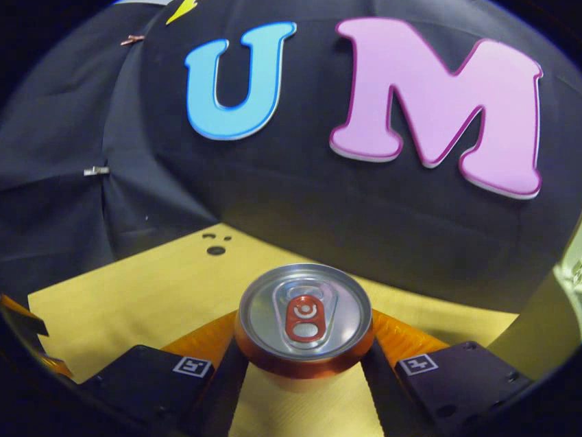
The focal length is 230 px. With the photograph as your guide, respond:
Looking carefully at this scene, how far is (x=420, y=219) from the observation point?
0.339 meters

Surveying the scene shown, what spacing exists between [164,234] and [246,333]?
0.865 m

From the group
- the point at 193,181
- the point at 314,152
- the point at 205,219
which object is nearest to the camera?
the point at 314,152

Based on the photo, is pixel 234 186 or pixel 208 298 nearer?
pixel 208 298

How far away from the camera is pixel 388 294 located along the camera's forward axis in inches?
18.41

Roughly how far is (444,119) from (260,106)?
321mm

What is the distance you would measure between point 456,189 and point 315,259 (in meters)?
0.403

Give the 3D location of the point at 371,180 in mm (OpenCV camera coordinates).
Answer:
(136, -73, 353)

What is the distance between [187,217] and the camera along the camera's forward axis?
751 millimetres

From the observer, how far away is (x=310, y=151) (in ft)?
1.257

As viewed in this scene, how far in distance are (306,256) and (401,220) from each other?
0.985 ft

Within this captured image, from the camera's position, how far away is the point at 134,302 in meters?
0.359

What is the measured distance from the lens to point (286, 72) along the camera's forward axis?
1.026ft

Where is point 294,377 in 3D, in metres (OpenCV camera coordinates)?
(0.000, 0.076, 0.069)

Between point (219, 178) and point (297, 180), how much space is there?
24.7 centimetres

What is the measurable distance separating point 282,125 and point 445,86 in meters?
0.297

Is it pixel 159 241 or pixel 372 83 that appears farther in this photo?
pixel 159 241

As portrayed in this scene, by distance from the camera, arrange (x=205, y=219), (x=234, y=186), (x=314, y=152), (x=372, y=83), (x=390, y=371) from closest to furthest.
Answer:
(x=390, y=371)
(x=372, y=83)
(x=314, y=152)
(x=234, y=186)
(x=205, y=219)

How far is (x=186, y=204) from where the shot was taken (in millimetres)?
726

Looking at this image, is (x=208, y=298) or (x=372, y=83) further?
(x=208, y=298)

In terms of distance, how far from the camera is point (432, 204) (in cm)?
31.1

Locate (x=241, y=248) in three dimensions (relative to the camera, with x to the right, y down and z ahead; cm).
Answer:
(-14.8, 10.2, 64.3)

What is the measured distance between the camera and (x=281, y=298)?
0.088 meters
